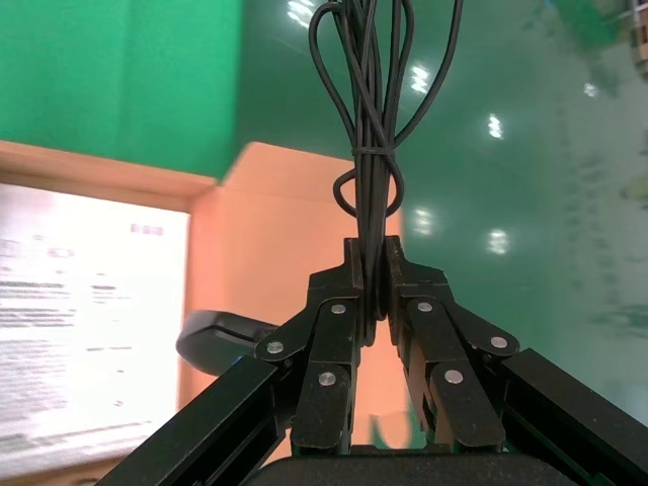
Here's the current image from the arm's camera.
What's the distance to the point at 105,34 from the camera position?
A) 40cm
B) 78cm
A

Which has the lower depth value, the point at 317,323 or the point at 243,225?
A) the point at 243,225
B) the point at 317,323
B

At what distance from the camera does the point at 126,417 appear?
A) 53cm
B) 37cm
B

